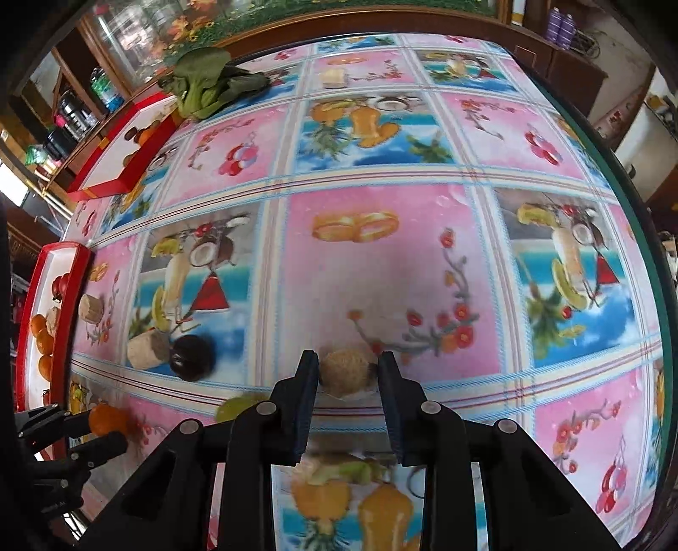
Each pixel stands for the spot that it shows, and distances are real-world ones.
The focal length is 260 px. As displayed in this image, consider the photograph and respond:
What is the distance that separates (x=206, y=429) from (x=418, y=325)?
111mm

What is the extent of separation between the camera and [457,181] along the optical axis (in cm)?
16.3

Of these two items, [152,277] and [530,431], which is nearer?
[530,431]

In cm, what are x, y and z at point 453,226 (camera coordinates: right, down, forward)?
(6.8, -4.1, 15.1)

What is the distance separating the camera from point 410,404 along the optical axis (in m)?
0.082

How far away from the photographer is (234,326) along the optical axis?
0.487 ft

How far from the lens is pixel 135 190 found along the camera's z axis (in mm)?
229

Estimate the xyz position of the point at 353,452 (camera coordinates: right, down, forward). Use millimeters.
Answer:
(4, 83, 116)

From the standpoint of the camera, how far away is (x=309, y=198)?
0.565 feet

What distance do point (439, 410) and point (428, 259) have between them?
93 millimetres

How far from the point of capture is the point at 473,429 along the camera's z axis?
0.226ft

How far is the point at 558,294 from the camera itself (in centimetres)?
12.7

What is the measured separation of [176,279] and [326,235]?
4.73 inches

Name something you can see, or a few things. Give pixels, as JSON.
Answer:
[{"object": "leafy green vegetable", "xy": [208, 85]}]

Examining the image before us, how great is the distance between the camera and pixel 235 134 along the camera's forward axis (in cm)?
22.1

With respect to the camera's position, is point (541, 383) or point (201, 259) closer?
point (541, 383)

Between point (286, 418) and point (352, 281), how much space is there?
0.293 feet

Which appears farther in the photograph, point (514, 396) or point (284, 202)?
point (284, 202)
